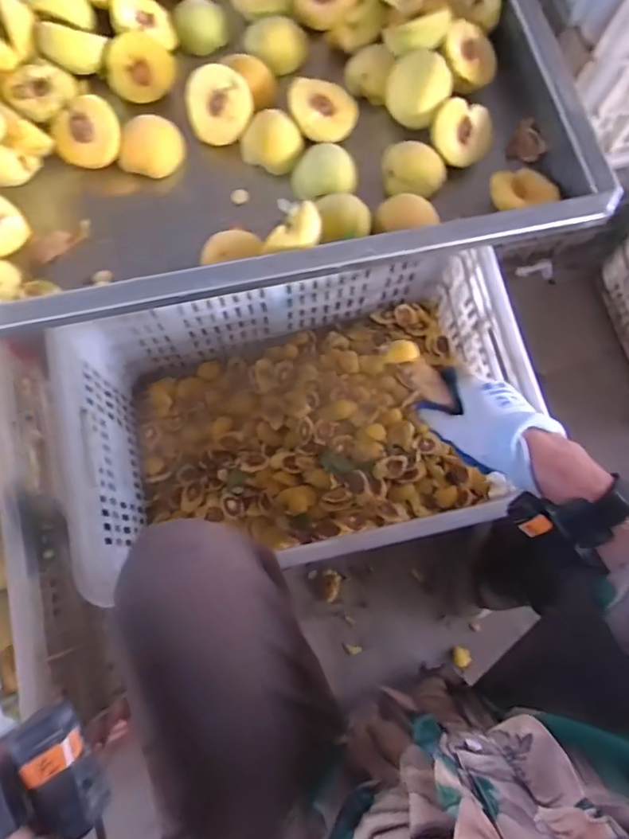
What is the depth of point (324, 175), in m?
0.478
